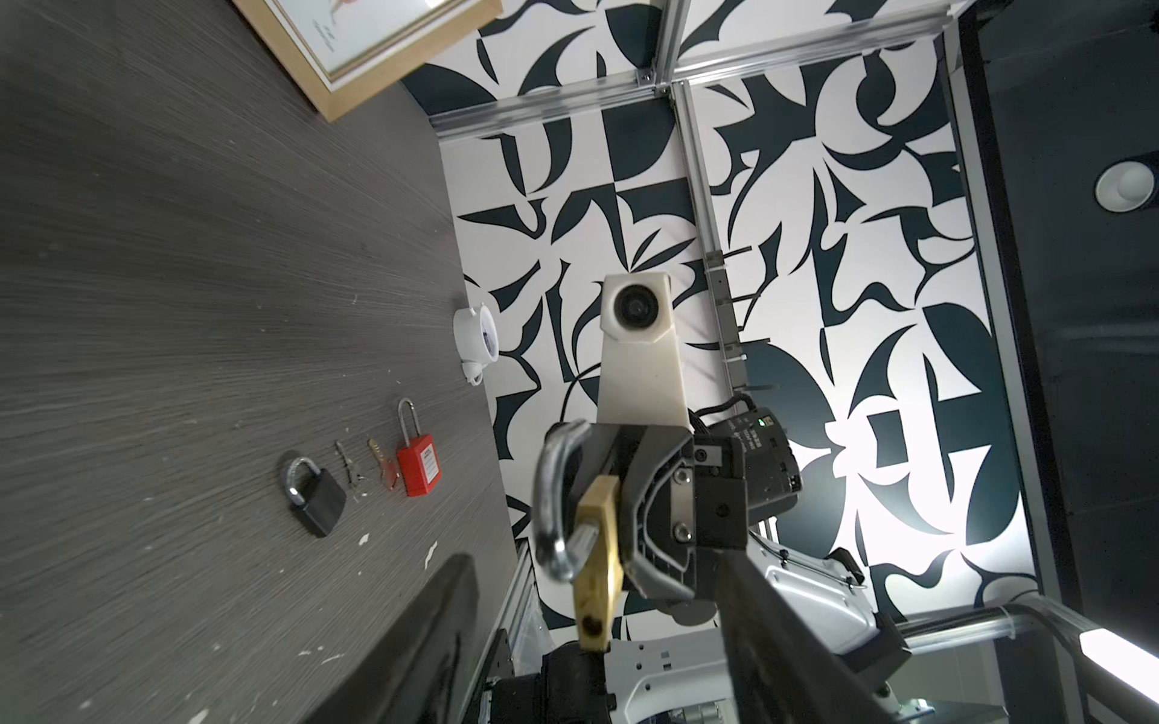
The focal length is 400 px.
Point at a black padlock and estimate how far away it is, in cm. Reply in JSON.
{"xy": [316, 496], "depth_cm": 26.3}
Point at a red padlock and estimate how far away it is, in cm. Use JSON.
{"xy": [416, 456], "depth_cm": 38.6}
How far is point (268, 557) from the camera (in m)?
0.23
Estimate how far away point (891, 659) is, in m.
0.35
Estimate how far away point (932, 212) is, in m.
0.74
